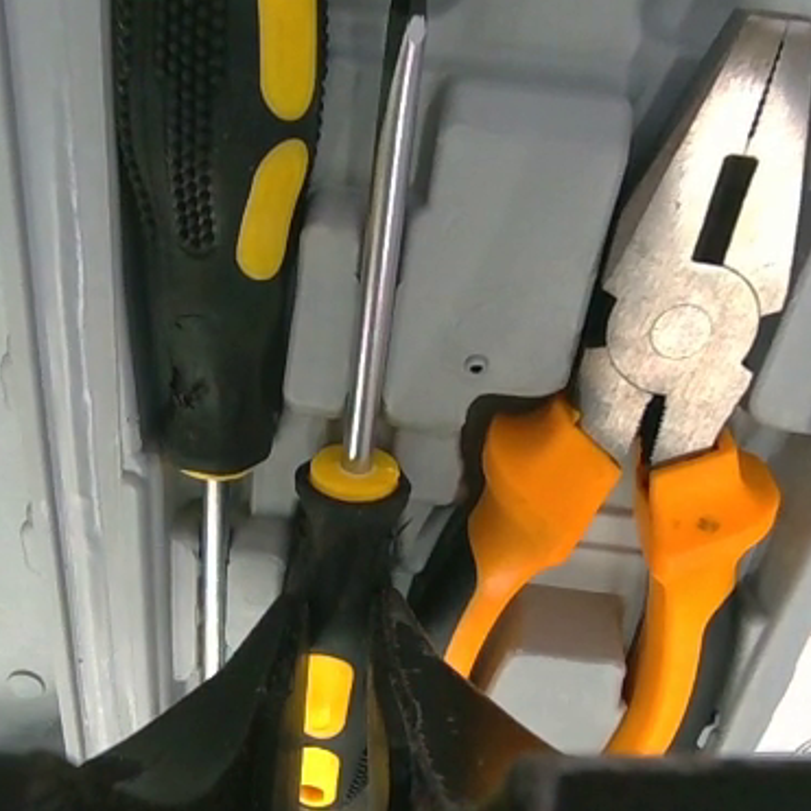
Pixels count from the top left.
Query: Going by the picture, should the orange-handled pliers at (696, 269) be shifted left or right to make it less off-centre?
(A) left
(B) right
Result: A
Query: Suppose the arm on whichever side of the frame is closer handles the orange-handled pliers at (696, 269). Is that the right-side arm?
(A) yes
(B) no
Result: A
Query: If you stood in front of the camera facing into its lens, which hand would be on the side of the screwdriver at (215, 40): left or right?
(A) left
(B) right
Result: B
